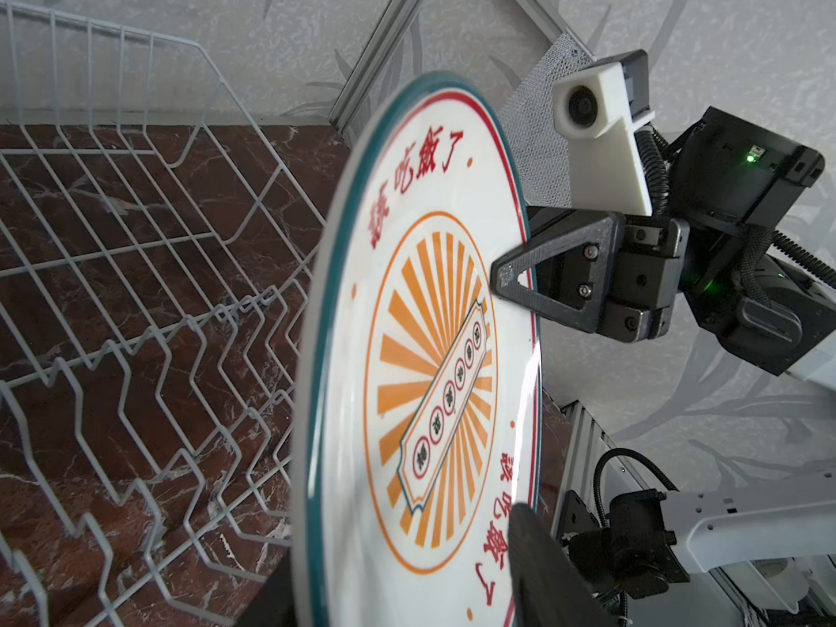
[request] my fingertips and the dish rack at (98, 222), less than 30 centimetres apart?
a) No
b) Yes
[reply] a
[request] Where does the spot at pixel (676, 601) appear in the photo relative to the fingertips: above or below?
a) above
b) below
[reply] b
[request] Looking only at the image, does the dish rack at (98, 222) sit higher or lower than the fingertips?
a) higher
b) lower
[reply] a
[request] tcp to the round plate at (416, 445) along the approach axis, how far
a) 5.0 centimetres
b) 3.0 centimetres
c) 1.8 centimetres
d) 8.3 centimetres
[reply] b
